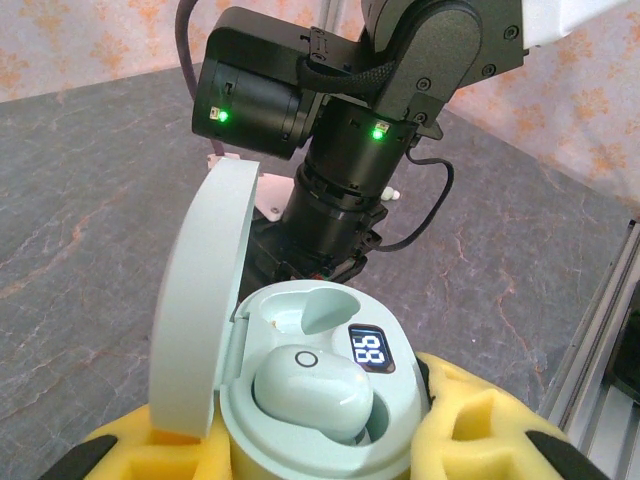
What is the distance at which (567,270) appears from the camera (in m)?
0.489

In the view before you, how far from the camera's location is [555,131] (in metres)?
0.689

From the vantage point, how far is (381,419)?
0.073 meters

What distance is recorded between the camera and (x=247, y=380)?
7.4 centimetres

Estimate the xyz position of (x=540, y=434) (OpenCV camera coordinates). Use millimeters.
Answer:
(36, 31, 61)

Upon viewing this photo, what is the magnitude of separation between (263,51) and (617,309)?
0.495 metres

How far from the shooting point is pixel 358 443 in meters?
0.072

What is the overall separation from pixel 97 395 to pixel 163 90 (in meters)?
0.481

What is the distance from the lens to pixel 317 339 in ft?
0.286

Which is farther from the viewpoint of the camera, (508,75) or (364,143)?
(508,75)

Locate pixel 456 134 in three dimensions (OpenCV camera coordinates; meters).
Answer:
(0.248, -0.187, 0.688)

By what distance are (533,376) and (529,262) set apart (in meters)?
0.163

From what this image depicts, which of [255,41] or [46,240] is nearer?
[255,41]

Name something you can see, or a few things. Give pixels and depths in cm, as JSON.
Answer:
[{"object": "lid", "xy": [200, 300], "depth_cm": 5.8}, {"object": "small display", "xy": [368, 350], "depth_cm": 8.4}, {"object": "mint charging case", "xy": [300, 449], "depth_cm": 6.3}]

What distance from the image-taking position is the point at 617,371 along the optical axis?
0.387 m

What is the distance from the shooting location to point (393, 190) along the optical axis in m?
0.520

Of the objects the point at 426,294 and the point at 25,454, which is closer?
the point at 25,454

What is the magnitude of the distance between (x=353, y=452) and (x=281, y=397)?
1.5 centimetres
